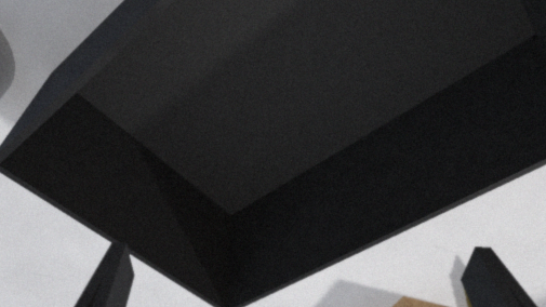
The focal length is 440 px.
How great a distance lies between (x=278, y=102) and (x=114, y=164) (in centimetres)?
7.4

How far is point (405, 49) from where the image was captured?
18.0 cm

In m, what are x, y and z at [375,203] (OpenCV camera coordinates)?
(0.040, 0.020, 0.176)

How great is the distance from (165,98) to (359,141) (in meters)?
0.089

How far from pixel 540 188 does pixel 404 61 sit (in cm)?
11.3

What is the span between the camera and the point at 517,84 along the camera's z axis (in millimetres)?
169

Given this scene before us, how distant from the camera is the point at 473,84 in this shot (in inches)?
7.20

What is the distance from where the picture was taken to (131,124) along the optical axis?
0.196 meters

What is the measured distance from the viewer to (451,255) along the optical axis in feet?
0.879

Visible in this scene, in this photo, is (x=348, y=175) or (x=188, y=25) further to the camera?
(x=348, y=175)

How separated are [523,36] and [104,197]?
0.173 m

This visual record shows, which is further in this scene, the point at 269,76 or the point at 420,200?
the point at 269,76

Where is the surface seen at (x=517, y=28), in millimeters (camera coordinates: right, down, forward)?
(93, -48, 177)

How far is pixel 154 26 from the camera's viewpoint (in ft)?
0.553

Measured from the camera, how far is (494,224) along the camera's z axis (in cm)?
25.2

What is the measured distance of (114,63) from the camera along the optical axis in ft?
0.581
